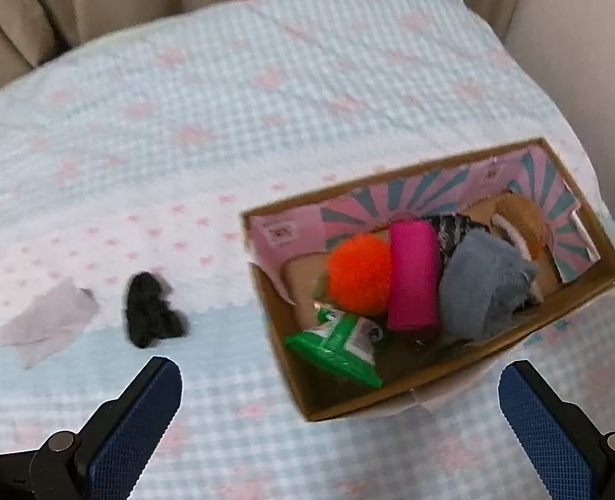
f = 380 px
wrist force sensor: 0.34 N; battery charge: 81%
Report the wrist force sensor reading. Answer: 0.34 N
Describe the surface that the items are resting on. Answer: It is a soft, bed-like surface covered with pale blue, white and pink patterned fabric.
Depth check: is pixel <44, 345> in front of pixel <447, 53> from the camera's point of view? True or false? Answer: true
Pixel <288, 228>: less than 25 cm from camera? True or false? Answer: false
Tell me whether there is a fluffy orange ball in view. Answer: Yes, there is a fluffy orange ball in view.
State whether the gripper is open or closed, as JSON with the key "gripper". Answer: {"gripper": "open"}
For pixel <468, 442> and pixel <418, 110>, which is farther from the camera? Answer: Checking pixel <468, 442> against pixel <418, 110>, the farther from the camera turns out to be pixel <418, 110>.
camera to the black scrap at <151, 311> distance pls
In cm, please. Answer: The estimated depth of the black scrap at <151, 311> from the camera is 35.0 cm.
